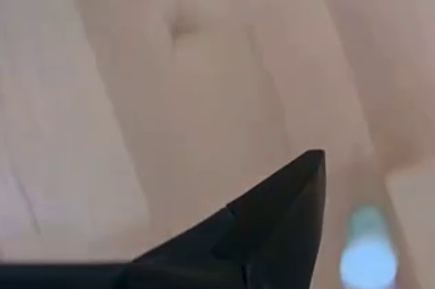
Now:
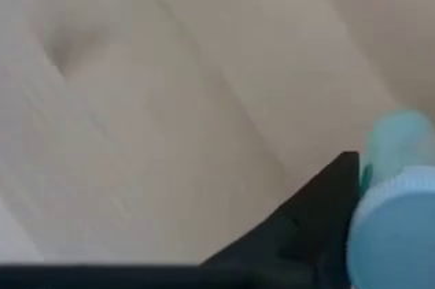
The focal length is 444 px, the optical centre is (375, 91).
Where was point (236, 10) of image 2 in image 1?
[285, 33]
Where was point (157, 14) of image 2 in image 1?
[238, 21]
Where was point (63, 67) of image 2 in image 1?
[172, 34]
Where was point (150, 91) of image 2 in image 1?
[220, 63]
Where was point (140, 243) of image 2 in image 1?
[184, 150]
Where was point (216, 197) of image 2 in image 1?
[239, 136]
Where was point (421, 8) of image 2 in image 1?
[389, 64]
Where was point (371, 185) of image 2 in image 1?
moved
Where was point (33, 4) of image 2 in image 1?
out of view
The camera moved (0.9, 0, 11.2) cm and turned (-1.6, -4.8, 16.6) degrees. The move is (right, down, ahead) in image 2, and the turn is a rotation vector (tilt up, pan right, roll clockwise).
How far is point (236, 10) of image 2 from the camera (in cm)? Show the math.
Match in image 1: (285, 33)
Lens distortion: small
Corrected for the turn = (285, 33) rotated by (1.6, 4.8, -16.6) degrees = (308, 44)
Parallax in x = 308 - 236 = 72 px
Pixels from centre = 308 - 375 = -67 px
Depth = (focal length * move right - pixels from centre * move ahead) / parallax = (444 * 0.9 - (-67) * 11.2) / 72 = (399.6 - (-750.4)) / 72 = 1150 / 72 = 16.0 cm
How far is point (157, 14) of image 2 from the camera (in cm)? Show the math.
Match in image 1: (238, 21)
Lens distortion: small
Corrected for the turn = (238, 21) rotated by (1.6, 4.8, -16.6) degrees = (261, 46)
Parallax in x = 261 - 157 = 104 px
Pixels from centre = 261 - 375 = -114 px
Depth = (focal length * move right - pixels from centre * move ahead) / parallax = (444 * 0.9 - (-114) * 11.2) / 104 = (399.6 - (-1276.8)) / 104 = 1676.4 / 104 = 16.1 cm
